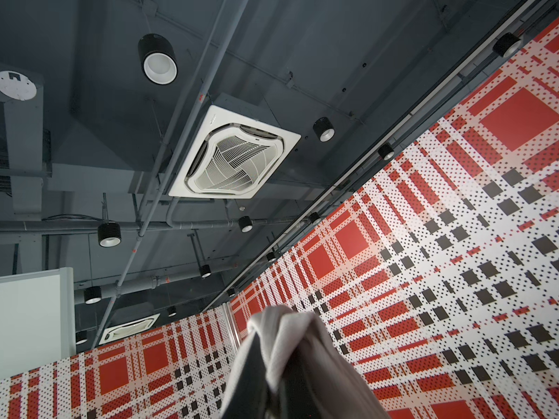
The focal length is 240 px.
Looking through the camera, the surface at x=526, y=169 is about 38.3 centimeters away.
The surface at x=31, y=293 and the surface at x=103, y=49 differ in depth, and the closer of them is the surface at x=31, y=293.
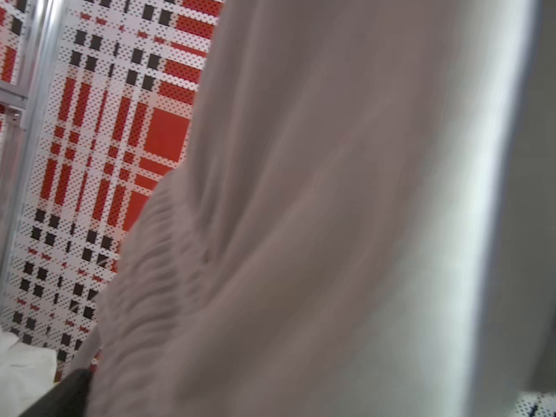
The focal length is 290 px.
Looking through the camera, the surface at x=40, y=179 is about 47.5 centimeters away.
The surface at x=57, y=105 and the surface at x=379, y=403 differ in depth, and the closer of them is the surface at x=379, y=403.
